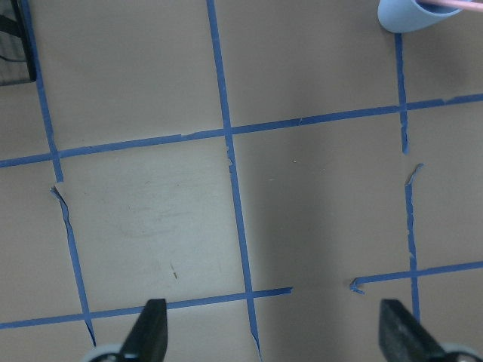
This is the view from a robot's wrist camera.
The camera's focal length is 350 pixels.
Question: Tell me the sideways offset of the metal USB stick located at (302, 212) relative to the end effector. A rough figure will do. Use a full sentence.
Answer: I can't find the metal USB stick in this picture.

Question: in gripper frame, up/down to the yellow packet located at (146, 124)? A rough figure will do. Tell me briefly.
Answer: The camera can't see the yellow packet from here.

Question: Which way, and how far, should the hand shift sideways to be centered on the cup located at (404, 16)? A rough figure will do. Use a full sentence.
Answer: The side-to-side move that centers the gripper on the cup located at (404, 16) is 167 mm to the right.

